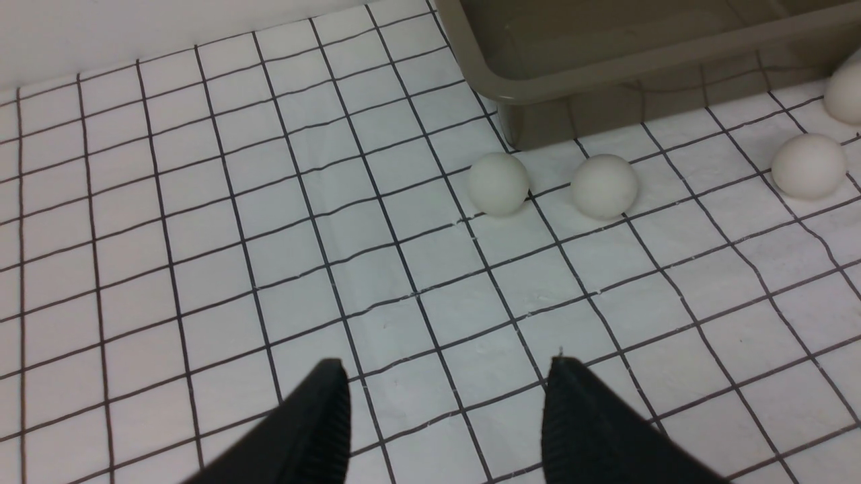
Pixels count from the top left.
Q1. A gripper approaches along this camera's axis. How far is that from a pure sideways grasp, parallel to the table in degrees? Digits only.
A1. 58

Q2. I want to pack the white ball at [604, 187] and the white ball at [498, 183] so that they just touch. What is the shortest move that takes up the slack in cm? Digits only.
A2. 2.7

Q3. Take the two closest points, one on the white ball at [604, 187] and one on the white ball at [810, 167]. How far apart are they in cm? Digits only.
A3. 9.4

